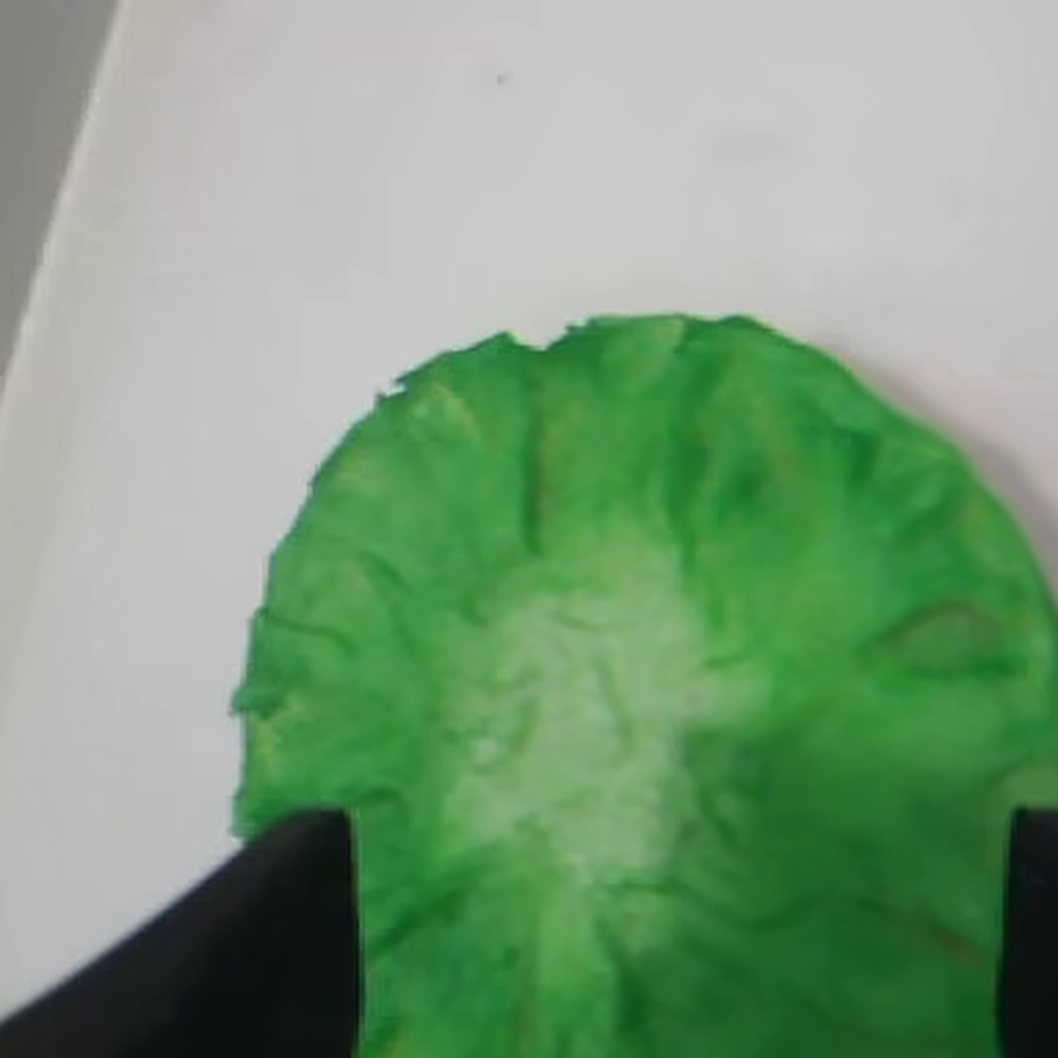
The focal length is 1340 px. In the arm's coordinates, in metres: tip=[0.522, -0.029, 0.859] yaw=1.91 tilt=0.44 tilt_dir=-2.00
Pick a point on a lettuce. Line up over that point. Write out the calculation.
Lettuce: pixel (664, 656)
Where the gripper would land: (806, 790)
Gap right in the image ≈ -0.020 m
Gap up in the image ≈ 0.016 m
Image right, in the arm's axes = (cos(yaw), sin(yaw)) = (cos(1.91), sin(1.91)) = (-0.333, 0.943)
Image up, in the arm's axes = (-sin(yaw), cos(yaw)) = (-0.943, -0.333)
Move = gap right * image right + gap up * image up = -0.020 * (-0.333, 0.943) + 0.016 * (-0.943, -0.333) = (-0.008, -0.024) m
Goal = tip + move = (0.522, -0.029) + (-0.008, -0.024) = (0.514, -0.053) m
Distance to move = sqrt((-0.008)^2 + (-0.024)^2) = 0.025 m
Already lined up (within 0.02 m)? 0.025 >= 0.02, so no
